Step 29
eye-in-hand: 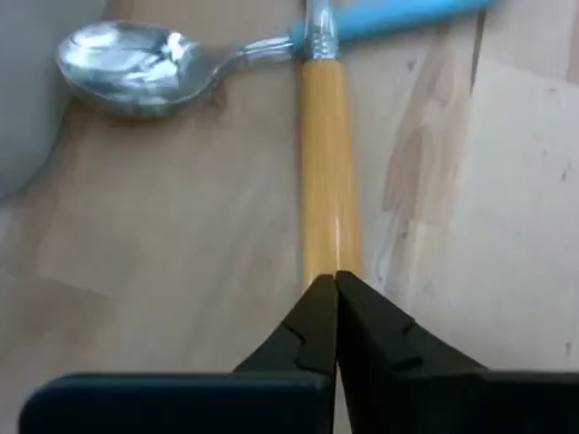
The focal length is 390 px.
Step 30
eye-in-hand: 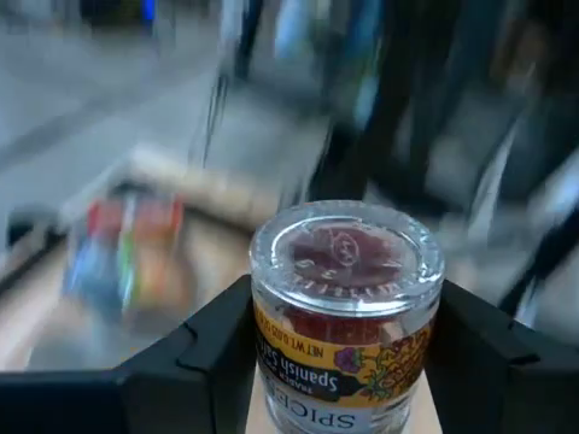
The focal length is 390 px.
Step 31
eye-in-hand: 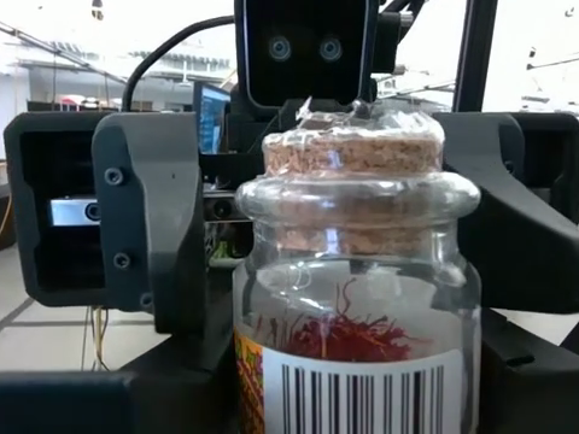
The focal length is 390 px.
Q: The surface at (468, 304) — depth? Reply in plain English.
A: 2.4 inches from the camera.
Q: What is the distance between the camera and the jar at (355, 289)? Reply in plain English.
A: Close to 2.2 inches.
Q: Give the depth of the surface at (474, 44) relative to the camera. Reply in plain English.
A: It's roughly 21.6 inches from the lens.
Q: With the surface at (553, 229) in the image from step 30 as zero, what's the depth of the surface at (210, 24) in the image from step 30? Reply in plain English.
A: The surface at (210, 24) in the image from step 30 sits 177.8 inches further back.
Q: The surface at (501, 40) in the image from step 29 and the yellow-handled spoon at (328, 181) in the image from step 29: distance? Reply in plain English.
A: It comes to 3.4 inches.
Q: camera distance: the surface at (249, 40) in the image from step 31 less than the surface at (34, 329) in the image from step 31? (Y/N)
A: Y
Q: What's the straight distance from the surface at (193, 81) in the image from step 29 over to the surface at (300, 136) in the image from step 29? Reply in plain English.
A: Estimated: 1.4 inches.
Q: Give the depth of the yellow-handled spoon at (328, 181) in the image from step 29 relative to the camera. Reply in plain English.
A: Its depth is about 4.3 inches.
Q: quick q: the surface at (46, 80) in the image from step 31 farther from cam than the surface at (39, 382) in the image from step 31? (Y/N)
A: Y
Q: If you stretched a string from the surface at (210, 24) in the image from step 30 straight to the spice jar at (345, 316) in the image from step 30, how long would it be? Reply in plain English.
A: It comes to 226.2 inches.
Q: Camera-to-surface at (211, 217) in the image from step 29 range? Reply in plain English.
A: That's 4.7 inches.
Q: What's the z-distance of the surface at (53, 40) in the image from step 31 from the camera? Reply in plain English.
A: Close to 177.9 inches.
